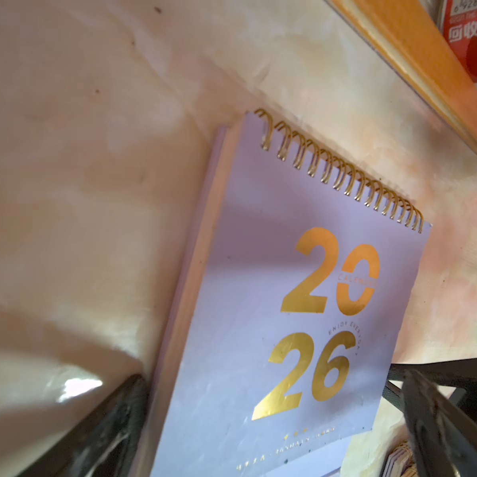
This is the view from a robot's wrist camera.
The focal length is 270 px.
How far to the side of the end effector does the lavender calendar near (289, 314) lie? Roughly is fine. right by 1 cm
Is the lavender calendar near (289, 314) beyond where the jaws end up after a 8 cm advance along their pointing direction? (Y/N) N
